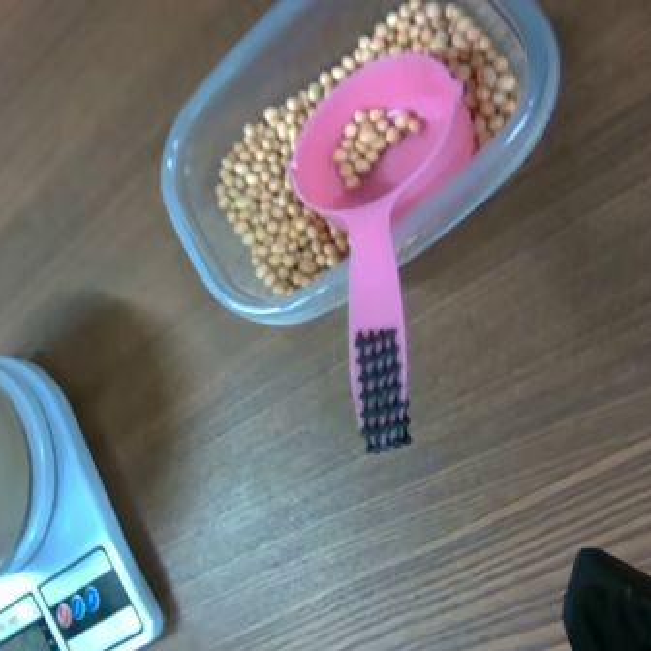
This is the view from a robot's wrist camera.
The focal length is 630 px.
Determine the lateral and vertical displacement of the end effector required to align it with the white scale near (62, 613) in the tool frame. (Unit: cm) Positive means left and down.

(12.6, 23.9)

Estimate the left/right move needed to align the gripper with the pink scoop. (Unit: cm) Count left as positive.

-5.9

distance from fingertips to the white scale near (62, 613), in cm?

34.3

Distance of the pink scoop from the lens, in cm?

26.3

